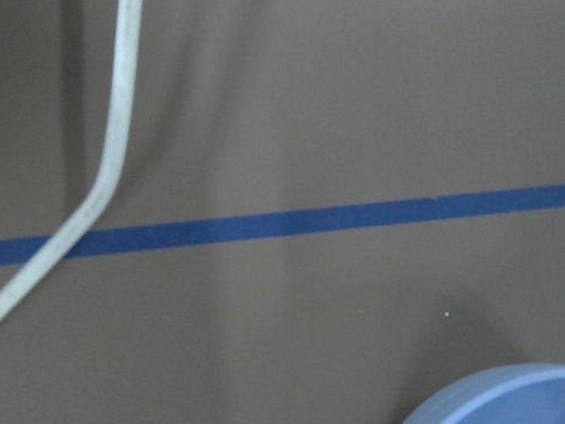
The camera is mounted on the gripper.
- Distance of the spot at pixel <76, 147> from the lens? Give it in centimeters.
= 21.1
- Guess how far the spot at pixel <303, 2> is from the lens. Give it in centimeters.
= 22.4
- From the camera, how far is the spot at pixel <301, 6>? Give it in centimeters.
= 22.4
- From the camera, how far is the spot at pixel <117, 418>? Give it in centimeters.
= 21.5
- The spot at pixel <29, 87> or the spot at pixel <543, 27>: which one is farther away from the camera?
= spot at pixel <543, 27>
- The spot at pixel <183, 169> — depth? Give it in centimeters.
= 21.7
